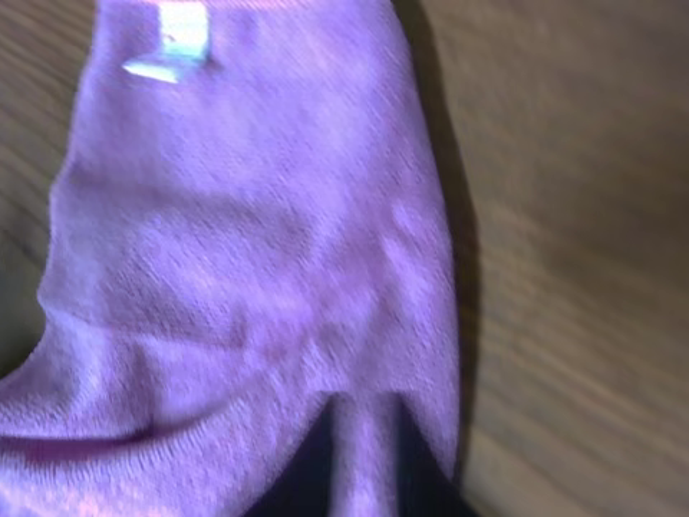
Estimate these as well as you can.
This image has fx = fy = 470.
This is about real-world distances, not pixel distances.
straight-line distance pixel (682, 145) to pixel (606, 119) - 0.025 metres.
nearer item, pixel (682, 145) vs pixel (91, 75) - Pixel (682, 145).
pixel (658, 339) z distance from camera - 0.153 metres.
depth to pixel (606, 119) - 0.152 metres.
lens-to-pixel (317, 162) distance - 0.176 metres.
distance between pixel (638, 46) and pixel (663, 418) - 0.126 metres.
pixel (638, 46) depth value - 0.148 metres.
